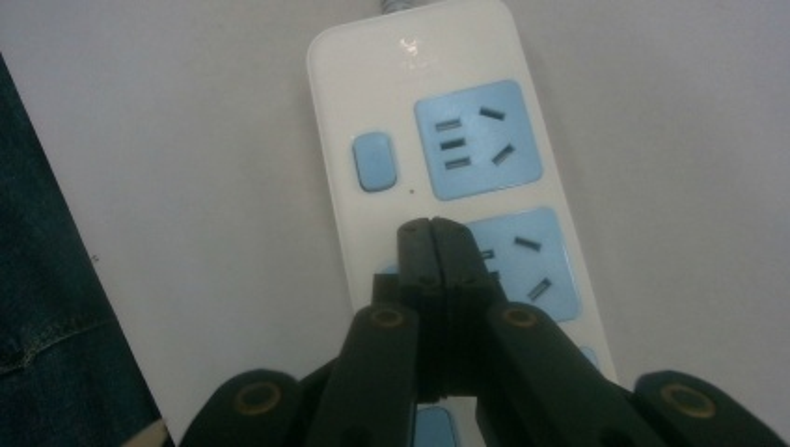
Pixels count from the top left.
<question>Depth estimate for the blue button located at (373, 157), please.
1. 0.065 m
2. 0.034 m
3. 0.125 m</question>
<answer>3</answer>
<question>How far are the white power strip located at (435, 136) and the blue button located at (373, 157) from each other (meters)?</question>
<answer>0.020 m.</answer>
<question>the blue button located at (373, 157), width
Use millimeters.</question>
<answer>11 mm.</answer>
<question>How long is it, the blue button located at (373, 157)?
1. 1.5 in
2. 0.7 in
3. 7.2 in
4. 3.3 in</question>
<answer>2</answer>
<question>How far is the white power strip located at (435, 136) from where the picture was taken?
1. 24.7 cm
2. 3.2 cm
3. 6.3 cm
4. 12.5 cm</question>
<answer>4</answer>
